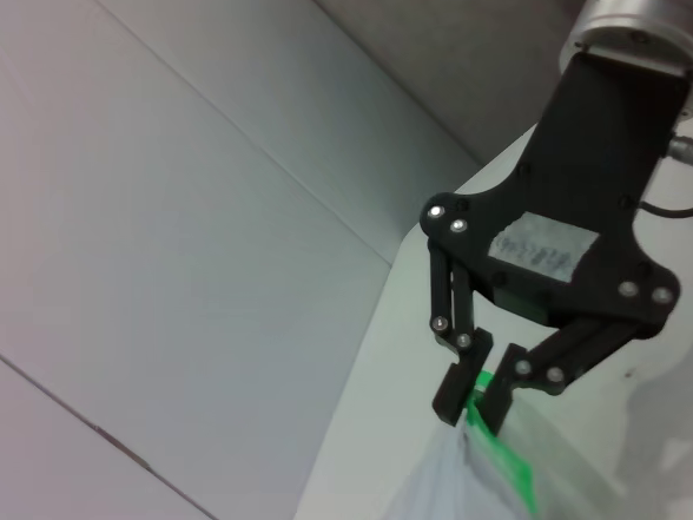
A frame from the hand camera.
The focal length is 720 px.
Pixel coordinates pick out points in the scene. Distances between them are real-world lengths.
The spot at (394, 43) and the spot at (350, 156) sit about 0.278m from each other.
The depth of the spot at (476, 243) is 0.248m.
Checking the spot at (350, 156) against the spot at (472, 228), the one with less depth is the spot at (472, 228).
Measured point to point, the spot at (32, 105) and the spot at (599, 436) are 0.492m apart.
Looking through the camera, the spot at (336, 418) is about 0.620m away.
